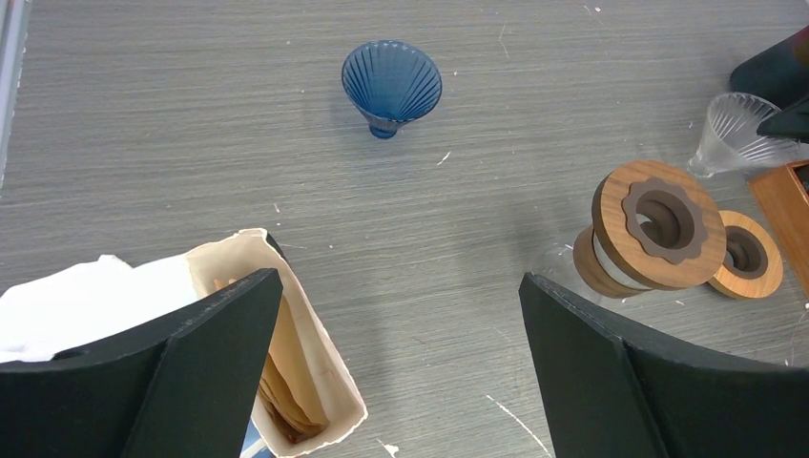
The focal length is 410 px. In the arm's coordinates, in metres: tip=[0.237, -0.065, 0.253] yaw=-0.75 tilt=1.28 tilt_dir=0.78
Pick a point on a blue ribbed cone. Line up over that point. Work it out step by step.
Blue ribbed cone: at (391, 76)
Where the gripper would land: (362, 357)
Gap right in the image ≈ 0.016 m
Gap up in the image ≈ 0.266 m
Image right, in the arm's axes = (cos(yaw), sin(yaw)) = (cos(-0.75), sin(-0.75)) = (0.732, -0.682)
Image up, in the arm's axes = (-sin(yaw), cos(yaw)) = (0.682, 0.732)
Move = gap right × image right + gap up × image up = 0.016 × (0.732, -0.682) + 0.266 × (0.682, 0.732) = (0.193, 0.184) m
New position = tip + move = (0.237, -0.065) + (0.193, 0.184) = (0.430, 0.119) m
Length of the move = √(0.193² + 0.184²) = 0.267 m
Lined up before the move (within 0.02 m)? 0.267 ≥ 0.02, so no
